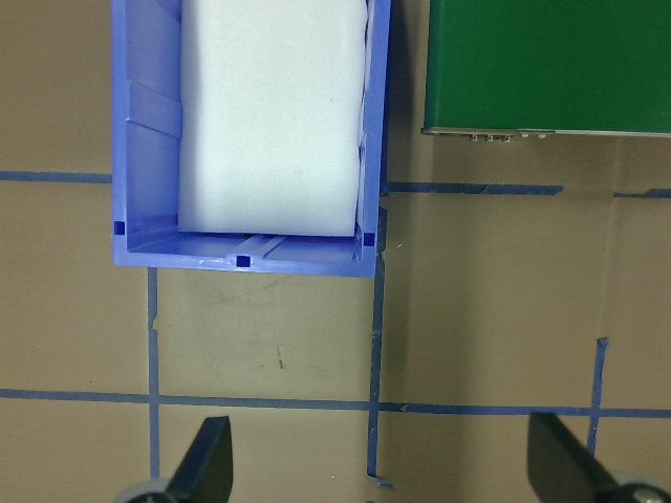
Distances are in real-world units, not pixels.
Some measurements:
How much distance lies between point (x=231, y=298) and point (x=229, y=152), point to point?
~156 millimeters
I'd like the distance from the camera to point (x=527, y=166).
~497 millimeters
How much distance separates the camera from point (x=229, y=152)?
~469 millimeters
what is distance of point (x=231, y=298) to the camera
~523 millimeters
What's the length of the vector from point (x=296, y=454) to point (x=515, y=420)?
~246 millimeters
Compute the depth of point (x=41, y=433) in camera coordinates.
~549 millimeters
Give the 3D distance separating point (x=208, y=405) and point (x=527, y=166).
~429 millimeters
